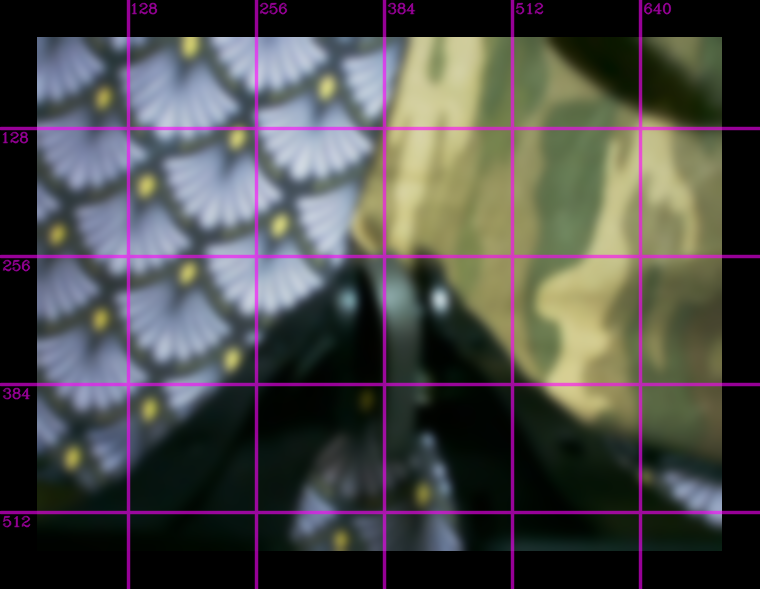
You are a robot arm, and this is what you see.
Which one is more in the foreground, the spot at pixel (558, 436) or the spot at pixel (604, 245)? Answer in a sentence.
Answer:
Between the spot at pixel (558, 436) and the spot at pixel (604, 245), the one closer to the camera is the spot at pixel (558, 436).
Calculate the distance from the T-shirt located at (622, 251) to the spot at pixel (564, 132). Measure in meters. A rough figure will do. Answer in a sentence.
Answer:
Between the T-shirt located at (622, 251) and the spot at pixel (564, 132), the distance is 0.04 metres.
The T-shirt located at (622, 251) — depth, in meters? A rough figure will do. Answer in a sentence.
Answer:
The z-distance from the camera to the T-shirt located at (622, 251) is 0.12 metres.
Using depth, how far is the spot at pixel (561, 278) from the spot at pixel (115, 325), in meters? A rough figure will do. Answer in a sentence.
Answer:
Going straight from the spot at pixel (561, 278) to the spot at pixel (115, 325) covers 0.12 metres.
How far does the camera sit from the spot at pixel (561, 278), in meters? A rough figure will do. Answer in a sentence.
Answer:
The spot at pixel (561, 278) has a depth from the camera of 0.12 metres.
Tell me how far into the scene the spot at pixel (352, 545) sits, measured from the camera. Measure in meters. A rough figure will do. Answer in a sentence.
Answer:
The range from the camera to the spot at pixel (352, 545) is 0.12 metres.
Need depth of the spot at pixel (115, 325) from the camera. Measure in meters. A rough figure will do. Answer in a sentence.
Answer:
The range from the camera to the spot at pixel (115, 325) is 0.12 metres.
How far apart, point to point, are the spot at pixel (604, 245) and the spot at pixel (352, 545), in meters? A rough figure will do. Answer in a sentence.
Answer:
Between the spot at pixel (604, 245) and the spot at pixel (352, 545), the distance is 0.11 metres.
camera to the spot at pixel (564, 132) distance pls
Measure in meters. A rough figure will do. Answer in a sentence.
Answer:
Judging by eye, the spot at pixel (564, 132) is 0.12 metres from the camera.
